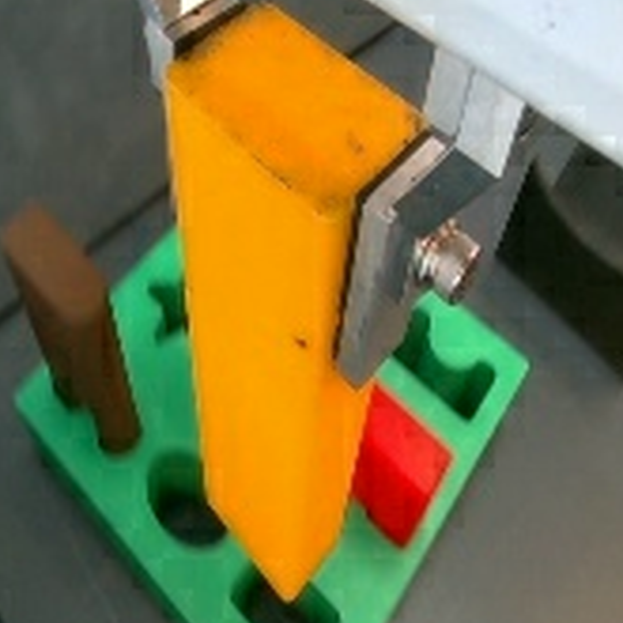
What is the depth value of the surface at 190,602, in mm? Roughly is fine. 297 mm
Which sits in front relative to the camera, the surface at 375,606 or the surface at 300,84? the surface at 300,84
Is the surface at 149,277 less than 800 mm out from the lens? yep
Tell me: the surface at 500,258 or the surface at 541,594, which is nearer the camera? the surface at 541,594
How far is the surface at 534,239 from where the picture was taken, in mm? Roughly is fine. 464 mm
